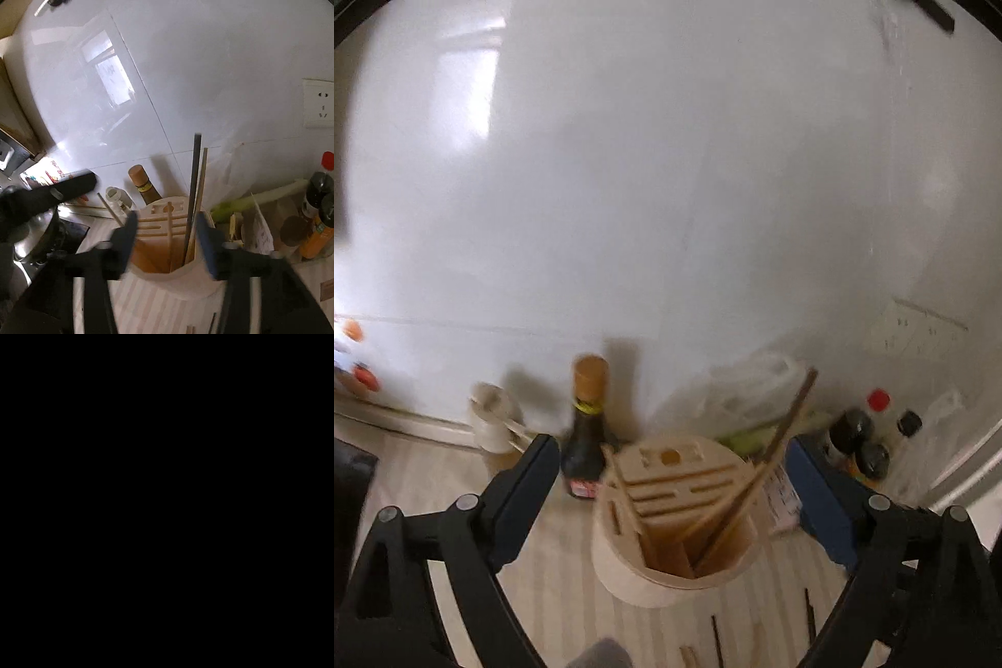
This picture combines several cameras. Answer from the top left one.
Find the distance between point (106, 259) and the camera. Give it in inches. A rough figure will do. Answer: 3
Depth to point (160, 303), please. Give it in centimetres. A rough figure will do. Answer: 27
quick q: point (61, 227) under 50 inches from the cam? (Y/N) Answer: Y
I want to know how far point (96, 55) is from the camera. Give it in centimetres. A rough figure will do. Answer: 22
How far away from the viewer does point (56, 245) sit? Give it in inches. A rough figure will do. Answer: 17
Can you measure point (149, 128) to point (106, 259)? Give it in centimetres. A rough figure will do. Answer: 26
